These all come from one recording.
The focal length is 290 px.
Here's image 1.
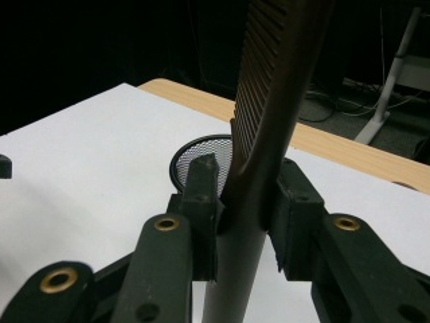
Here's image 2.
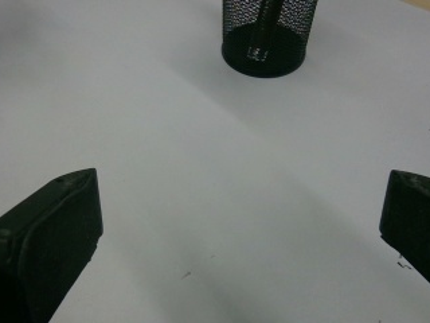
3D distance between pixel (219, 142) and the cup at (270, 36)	9.6 cm
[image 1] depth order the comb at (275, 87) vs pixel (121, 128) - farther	Pixel (121, 128)
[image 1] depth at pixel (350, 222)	7.3 cm
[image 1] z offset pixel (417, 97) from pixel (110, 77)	45.1 cm
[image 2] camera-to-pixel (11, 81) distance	27.6 cm
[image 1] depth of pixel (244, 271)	10.0 cm
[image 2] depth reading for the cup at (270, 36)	23.8 cm
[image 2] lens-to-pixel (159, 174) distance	21.5 cm
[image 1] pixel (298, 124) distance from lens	51.0 cm
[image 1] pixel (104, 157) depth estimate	43.0 cm
